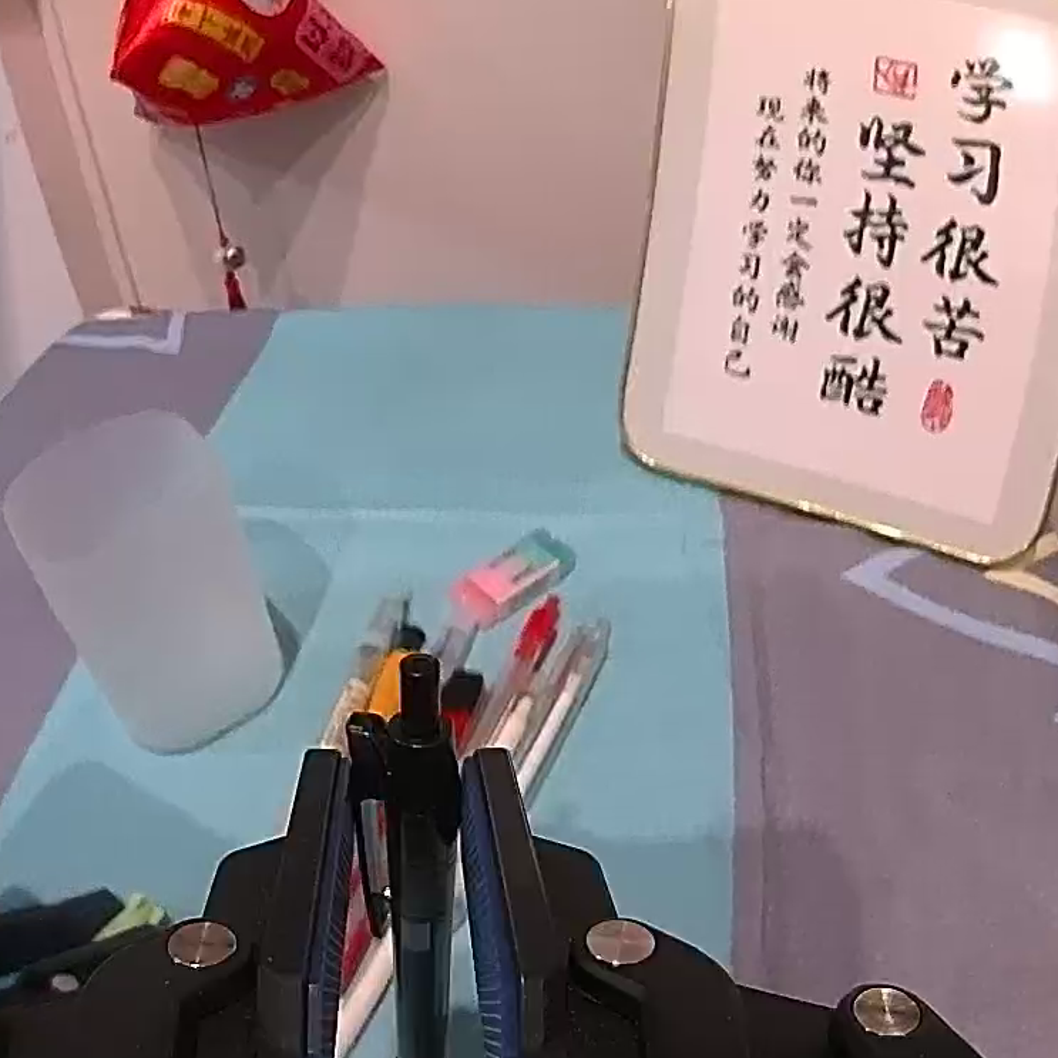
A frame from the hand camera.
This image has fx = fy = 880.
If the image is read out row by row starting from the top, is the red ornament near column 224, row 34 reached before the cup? yes
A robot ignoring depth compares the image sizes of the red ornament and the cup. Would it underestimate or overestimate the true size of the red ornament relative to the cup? underestimate
